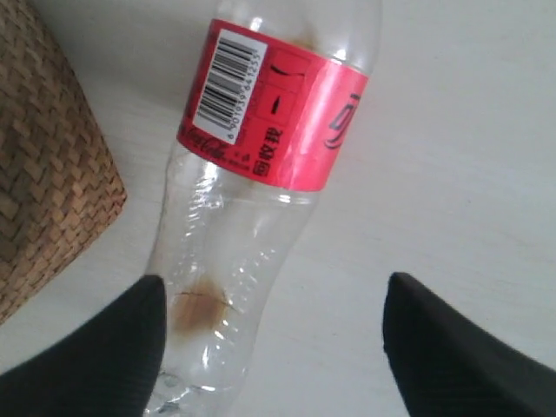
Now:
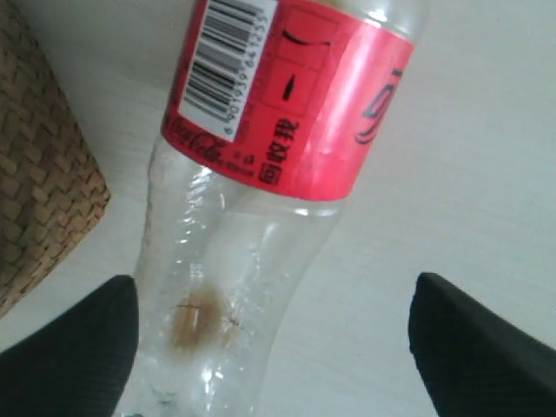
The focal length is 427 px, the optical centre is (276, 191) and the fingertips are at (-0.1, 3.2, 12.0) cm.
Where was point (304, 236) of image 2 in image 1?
[287, 221]
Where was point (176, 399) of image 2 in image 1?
[177, 374]
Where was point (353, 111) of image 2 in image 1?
[322, 123]
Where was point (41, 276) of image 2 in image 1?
[68, 261]
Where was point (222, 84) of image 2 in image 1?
[227, 102]
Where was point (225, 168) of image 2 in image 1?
[228, 164]
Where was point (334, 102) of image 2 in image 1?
[309, 116]
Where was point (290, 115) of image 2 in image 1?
[276, 125]
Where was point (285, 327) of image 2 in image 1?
[271, 306]
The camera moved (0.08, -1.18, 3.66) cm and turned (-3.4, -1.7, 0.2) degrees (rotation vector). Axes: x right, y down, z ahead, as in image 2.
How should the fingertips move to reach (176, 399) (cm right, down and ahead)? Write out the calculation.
Match in image 1: (177, 374)
Lens distortion: small
Corrected for the turn = (177, 374) rotated by (3.4, 1.7, -0.2) degrees = (193, 344)
Disparity in y = 344 − 399 = -55 px
Pixels from centre = 344 − 191 = 153 px
Depth = (focal length × move down − pixels from centre × move ahead) / disparity = (427 × (-1.18) − 153 × 3.66) / (-55) = (-503.86 − 559.98) / (-55) = -1063.84 / (-55) = 19.3 cm
Right of the camera = (x − centre x) × depth / focal length = (176 − 276) × 19.3 / 427 = -4.5 cm
Down from the camera = (y − centre y) × depth / focal length = (399 − 191) × 19.3 / 427 = 9.4 cm
Offset = (right, down, depth) − fingertips = (-4.5, 9.4, 19.3) − (-0.1, 3.2, 12.0) = (-4.4, 6.2, 7.3) cm
If I closed now, would that point be between the fingertips? no
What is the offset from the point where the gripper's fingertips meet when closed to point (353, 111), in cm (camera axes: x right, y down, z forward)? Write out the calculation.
Match in image 1: (322, 123)
Lens distortion: small
Corrected for the turn = (322, 123) rotated by (3.4, 1.7, -0.2) degrees = (335, 96)
Disparity in x = 335 − 353 = -18 px
Pixels from centre = 335 − 276 = 59 px
Depth = (focal length × move right − pixels from centre × move ahead) / disparity = (427 × 0.08 − 59 × 3.66) / (-18) = (34.16 − 215.94) / (-18) = -181.78 / (-18) = 10.1 cm
Right of the camera = (x − centre x) × depth / focal length = (353 − 276) × 10.1 / 427 = 1.8 cm
Down from the camera = (y − centre y) × depth / focal length = (111 − 191) × 10.1 / 427 = -1.9 cm
Offset = (right, down, depth) − fingertips = (1.8, -1.9, 10.1) − (-0.1, 3.2, 12.0) = (1.9, -5.1, -1.9) cm
If I closed now, would that point be between the fingertips? no
